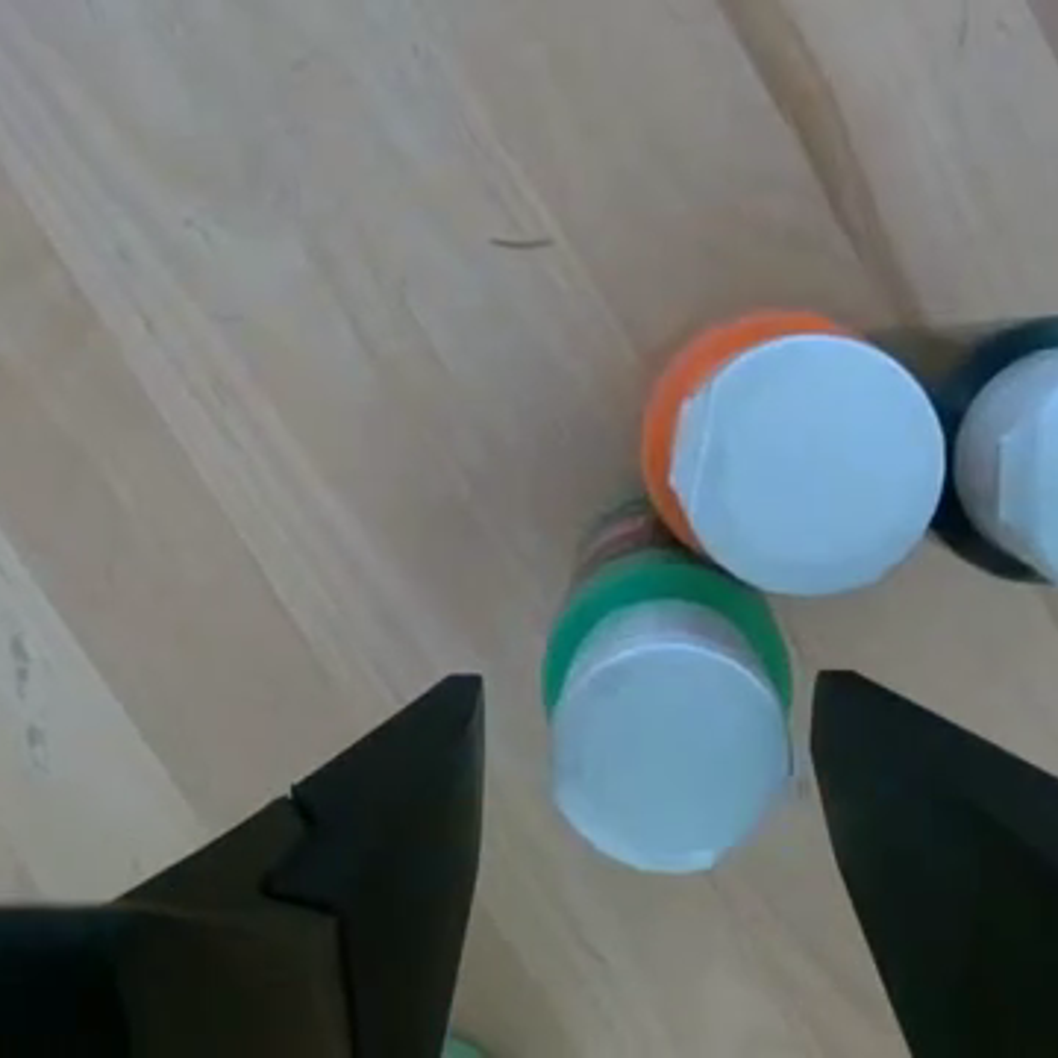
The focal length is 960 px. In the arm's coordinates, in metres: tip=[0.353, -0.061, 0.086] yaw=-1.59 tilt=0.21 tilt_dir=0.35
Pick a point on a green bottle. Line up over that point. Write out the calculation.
Green bottle: at (668, 715)
Where the gripper would land: (642, 704)
Gap right in the image ≈ 0.002 m
Gap up in the image ≈ 0.002 m
Image right, in the arm's axes = (cos(yaw), sin(yaw)) = (cos(-1.59), sin(-1.59)) = (-0.019, -1.000)
Image up, in the arm's axes = (-sin(yaw), cos(yaw)) = (1.000, -0.019)
Move = gap right × image right + gap up × image up = 0.002 × (-0.019, -1.000) + 0.002 × (1.000, -0.019) = (0.002, -0.002) m
Goal = tip + move = (0.353, -0.061) + (0.002, -0.002) = (0.355, -0.063) m
Length of the move = √(0.002² + (-0.002)²) = 0.003 m
Lined up before moving (within 0.02 m)? 0.003 < 0.02, so yes
